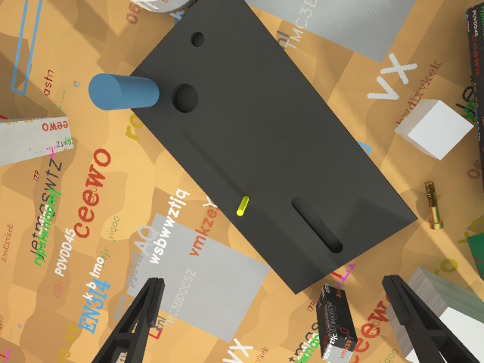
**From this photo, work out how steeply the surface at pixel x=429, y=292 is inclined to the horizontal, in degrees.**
~90 degrees.

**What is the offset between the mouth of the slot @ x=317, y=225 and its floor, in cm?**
~0.8 centimetres.

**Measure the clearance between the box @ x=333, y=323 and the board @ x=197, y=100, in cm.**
~1.1 centimetres.

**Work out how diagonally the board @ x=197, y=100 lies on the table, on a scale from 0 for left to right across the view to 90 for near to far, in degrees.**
~49 degrees.

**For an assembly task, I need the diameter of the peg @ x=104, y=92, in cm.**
~2.1 centimetres.

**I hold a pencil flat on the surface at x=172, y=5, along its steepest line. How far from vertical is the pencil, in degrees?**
~0 degrees.

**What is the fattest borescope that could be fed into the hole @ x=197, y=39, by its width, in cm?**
~1.0 centimetres.

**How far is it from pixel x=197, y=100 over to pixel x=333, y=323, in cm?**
~19.3 centimetres.

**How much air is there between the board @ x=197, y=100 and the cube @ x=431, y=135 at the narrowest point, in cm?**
~2.5 centimetres.

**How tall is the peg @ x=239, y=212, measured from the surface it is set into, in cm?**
~3.0 centimetres.

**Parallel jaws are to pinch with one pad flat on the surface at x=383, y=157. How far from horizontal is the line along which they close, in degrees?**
~90 degrees.

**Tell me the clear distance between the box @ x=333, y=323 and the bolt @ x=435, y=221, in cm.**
~8.5 centimetres.

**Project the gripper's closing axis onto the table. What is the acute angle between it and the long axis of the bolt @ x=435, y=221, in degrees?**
~74 degrees.

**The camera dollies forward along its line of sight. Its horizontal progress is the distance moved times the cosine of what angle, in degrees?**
~72 degrees.

